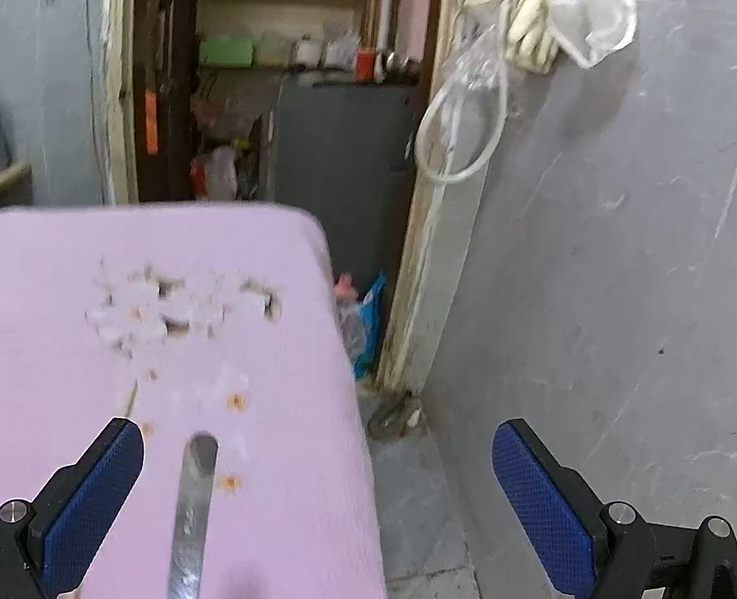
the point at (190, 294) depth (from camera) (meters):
0.37
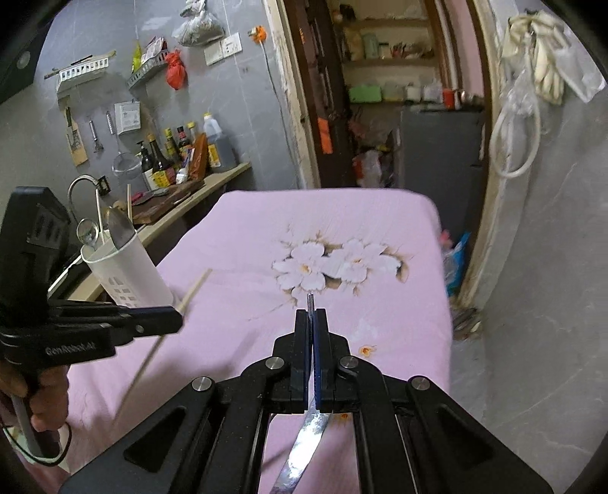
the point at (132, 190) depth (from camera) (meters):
0.84
